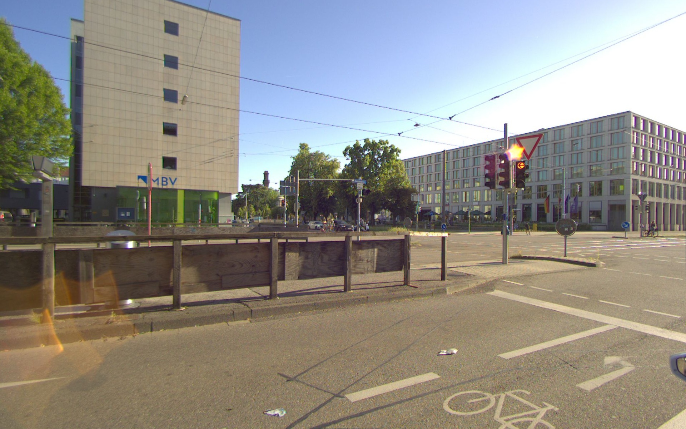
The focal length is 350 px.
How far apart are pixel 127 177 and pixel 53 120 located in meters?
7.63

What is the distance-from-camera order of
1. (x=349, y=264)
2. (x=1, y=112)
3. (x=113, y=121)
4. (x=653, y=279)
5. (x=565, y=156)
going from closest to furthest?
(x=349, y=264) → (x=653, y=279) → (x=1, y=112) → (x=113, y=121) → (x=565, y=156)

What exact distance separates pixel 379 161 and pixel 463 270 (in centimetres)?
5863

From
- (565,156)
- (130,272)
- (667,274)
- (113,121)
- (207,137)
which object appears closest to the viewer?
(130,272)

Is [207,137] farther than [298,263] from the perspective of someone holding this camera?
Yes

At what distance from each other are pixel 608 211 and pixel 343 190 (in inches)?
2155

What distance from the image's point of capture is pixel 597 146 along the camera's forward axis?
74.1 m

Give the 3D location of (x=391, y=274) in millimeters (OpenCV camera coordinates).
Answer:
(1094, 1314, 8361)

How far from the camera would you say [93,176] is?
107ft

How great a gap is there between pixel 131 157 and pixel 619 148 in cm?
8506

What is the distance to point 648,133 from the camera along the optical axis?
7504 centimetres

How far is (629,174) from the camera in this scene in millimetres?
70431

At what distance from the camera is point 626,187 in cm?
6970

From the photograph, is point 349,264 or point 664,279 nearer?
point 349,264

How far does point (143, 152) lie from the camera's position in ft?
113

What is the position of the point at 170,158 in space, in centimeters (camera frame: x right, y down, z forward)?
(-1987, -634, 3985)

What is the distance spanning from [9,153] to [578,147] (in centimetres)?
9196

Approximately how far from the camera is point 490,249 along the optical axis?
654 inches

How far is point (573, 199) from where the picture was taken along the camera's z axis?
72.3m

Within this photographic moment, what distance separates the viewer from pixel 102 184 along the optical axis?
33179 mm

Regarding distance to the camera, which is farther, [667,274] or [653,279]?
[667,274]

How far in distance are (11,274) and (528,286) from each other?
8781 millimetres

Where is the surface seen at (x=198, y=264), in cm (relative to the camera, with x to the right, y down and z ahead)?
(-219, 68, 523)
